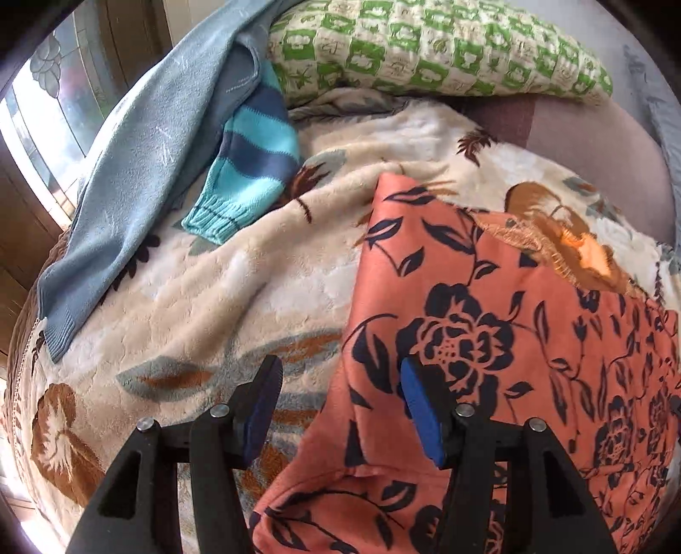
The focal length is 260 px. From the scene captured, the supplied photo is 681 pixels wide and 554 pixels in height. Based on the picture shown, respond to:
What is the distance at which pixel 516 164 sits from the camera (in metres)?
0.255

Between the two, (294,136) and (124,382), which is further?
(294,136)

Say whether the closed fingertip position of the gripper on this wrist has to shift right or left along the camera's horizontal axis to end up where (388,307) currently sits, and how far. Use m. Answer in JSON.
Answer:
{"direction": "right", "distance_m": 0.025}

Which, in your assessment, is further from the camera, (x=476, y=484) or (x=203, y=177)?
(x=203, y=177)

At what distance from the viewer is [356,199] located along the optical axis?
20.0 centimetres

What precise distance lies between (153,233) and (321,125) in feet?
0.709

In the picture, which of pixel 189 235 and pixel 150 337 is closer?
pixel 150 337

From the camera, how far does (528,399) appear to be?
109 millimetres

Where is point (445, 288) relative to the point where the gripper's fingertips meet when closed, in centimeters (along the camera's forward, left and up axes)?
(0.6, -5.9, 3.7)

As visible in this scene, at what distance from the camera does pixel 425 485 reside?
0.094 meters

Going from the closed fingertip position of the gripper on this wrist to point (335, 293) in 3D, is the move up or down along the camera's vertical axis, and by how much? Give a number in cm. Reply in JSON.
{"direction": "up", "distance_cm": 3.4}

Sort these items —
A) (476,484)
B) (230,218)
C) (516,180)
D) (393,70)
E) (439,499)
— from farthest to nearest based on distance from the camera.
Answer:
(516,180) > (393,70) > (230,218) > (439,499) > (476,484)

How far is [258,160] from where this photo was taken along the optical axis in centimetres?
22.1

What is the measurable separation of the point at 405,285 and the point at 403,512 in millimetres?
116

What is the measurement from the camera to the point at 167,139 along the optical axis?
187mm

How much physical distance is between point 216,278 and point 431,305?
135mm

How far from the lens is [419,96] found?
255 millimetres

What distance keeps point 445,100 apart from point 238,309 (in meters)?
0.362

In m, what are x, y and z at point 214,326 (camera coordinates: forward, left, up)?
(0.150, 0.079, -0.021)

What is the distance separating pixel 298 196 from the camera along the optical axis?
200 millimetres

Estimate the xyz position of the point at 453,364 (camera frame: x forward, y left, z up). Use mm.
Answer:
(122, -58, -37)

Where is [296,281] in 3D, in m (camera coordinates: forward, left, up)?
(0.168, 0.028, 0.008)

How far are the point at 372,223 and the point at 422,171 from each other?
120 mm

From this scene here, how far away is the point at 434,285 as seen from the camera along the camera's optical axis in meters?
0.136

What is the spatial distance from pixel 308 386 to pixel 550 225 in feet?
0.817

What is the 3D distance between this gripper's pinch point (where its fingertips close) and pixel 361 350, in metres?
0.015

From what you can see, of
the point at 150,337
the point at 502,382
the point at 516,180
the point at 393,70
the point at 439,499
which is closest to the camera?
the point at 439,499
